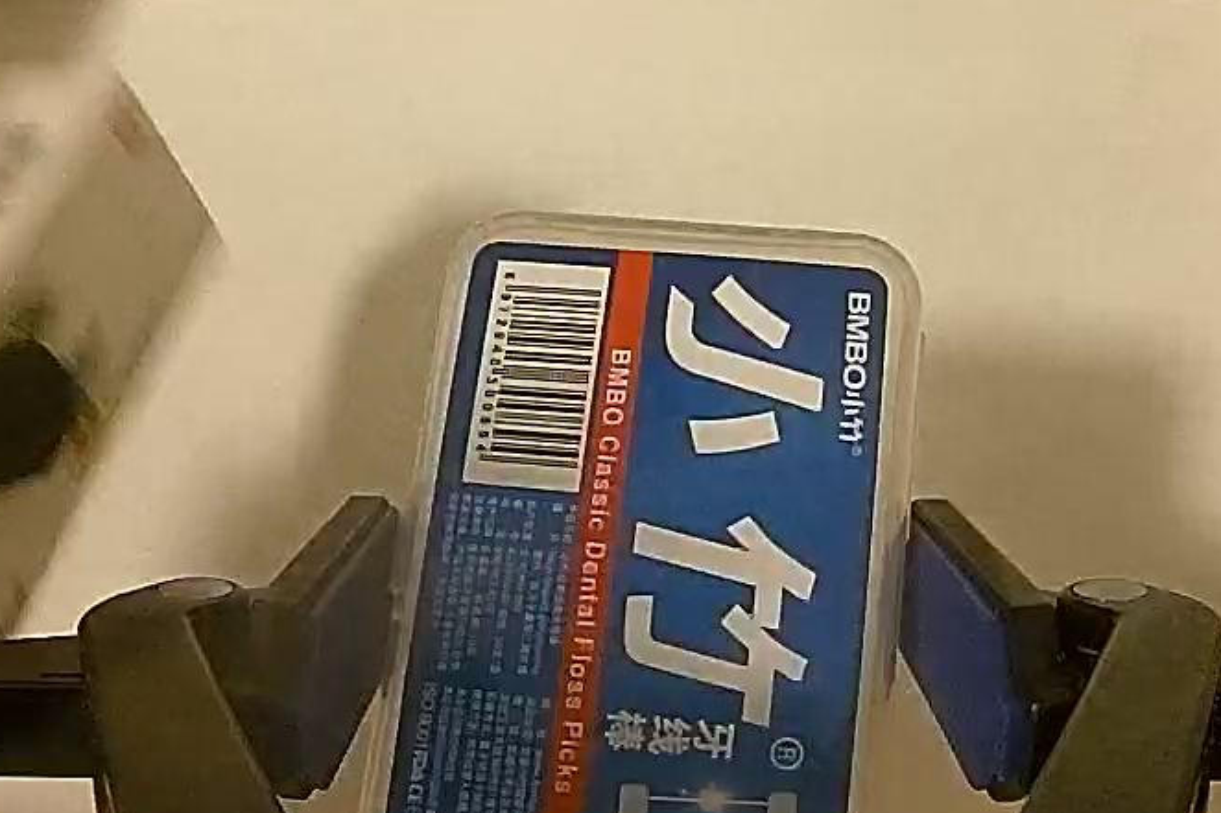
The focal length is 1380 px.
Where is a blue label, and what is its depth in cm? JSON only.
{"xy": [628, 716], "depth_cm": 12.1}
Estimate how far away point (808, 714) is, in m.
0.120
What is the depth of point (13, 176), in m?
0.187
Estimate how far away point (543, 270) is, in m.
0.142
